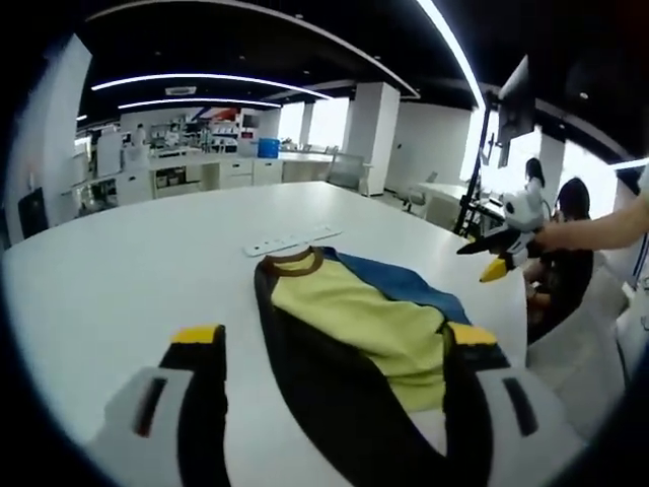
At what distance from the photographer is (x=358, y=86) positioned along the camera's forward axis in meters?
3.906

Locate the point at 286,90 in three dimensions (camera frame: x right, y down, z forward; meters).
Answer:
(-1.435, -4.602, 5.385)

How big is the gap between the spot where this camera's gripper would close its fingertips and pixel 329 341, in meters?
0.157

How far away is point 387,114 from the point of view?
12.956ft

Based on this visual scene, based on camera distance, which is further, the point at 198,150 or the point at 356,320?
the point at 198,150

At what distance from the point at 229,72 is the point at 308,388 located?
5.561 metres

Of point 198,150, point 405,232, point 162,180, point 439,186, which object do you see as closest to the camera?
point 405,232

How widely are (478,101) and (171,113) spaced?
7487mm

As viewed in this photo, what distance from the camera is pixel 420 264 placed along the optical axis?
525mm

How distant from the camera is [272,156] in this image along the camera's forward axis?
2.556 meters

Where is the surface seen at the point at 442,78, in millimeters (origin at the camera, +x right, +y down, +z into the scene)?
(2113, -3078, 2829)

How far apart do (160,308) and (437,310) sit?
0.442m

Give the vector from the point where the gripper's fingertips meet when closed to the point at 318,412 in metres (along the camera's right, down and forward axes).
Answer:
(-0.012, 0.138, 0.051)

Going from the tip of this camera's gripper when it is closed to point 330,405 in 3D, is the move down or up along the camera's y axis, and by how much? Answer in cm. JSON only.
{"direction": "down", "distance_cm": 13.4}

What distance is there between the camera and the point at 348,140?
4.489 meters

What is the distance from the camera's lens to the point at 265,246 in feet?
1.613

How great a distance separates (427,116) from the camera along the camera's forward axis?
13.672 ft

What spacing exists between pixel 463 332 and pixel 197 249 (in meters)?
0.510

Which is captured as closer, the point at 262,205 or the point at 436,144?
the point at 262,205

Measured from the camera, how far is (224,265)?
0.395m

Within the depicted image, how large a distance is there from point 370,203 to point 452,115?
4616 mm

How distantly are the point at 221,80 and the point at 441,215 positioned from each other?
6.014m

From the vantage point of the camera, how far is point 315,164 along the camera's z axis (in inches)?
119.55

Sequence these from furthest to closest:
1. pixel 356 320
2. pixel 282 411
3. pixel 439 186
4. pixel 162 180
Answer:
pixel 162 180
pixel 439 186
pixel 356 320
pixel 282 411

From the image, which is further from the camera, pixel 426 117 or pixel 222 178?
pixel 426 117

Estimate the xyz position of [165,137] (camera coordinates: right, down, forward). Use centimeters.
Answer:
(-448.3, -272.5, 393.7)

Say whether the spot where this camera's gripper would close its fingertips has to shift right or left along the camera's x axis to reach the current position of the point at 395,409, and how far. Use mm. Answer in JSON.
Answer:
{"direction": "right", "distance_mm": 76}
